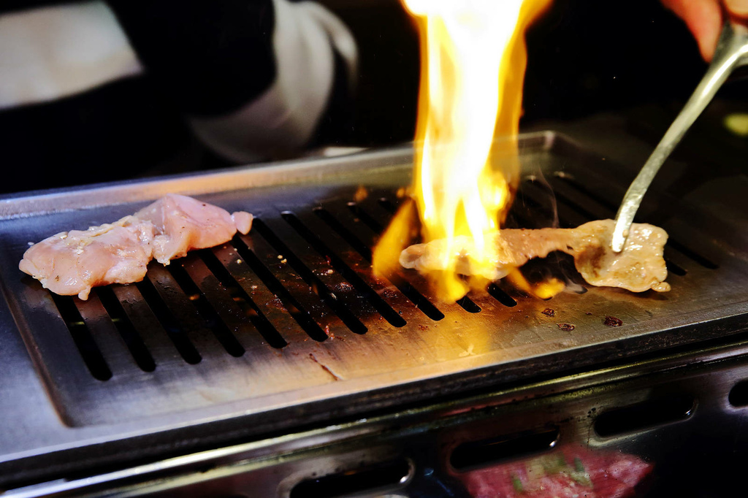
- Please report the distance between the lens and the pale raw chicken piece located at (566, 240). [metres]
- 0.500 m
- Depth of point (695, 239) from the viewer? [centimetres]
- 52.4 cm
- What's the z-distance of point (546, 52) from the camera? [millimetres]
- 593 mm
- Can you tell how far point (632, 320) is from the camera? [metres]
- 0.444 m
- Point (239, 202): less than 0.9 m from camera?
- yes
